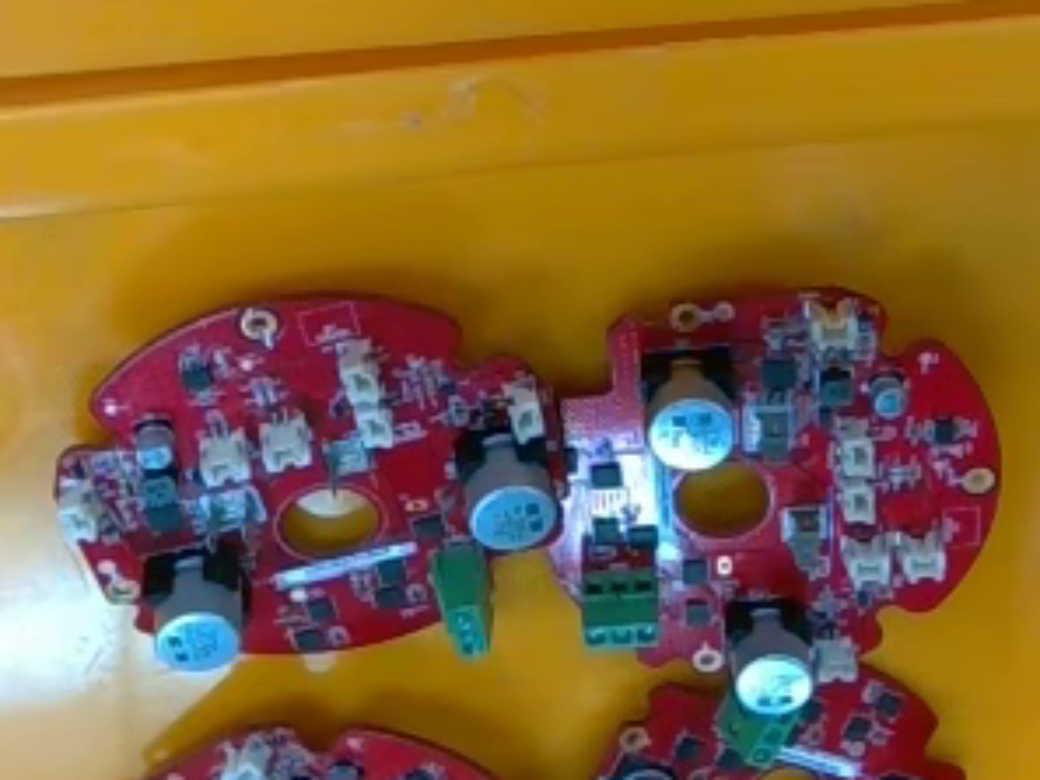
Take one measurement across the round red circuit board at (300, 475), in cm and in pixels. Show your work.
Actual size ≈ 8.9 cm
Endpoints: (57, 475), (555, 475)
Size in the image = 555 − 57 = 498 px
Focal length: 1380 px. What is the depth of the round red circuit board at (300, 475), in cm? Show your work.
Depth = focal length × actual size ÷ size in the image = 1380 × 8.9 ÷ 498 = 24.7 cm
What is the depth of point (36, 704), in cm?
28.1
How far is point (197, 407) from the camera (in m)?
0.24
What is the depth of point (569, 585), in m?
0.28
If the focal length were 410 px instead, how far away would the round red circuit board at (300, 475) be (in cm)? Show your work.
Depth = focal length × actual size ÷ size in the image = 410 × 8.9 ÷ 498 = 7.3 cm
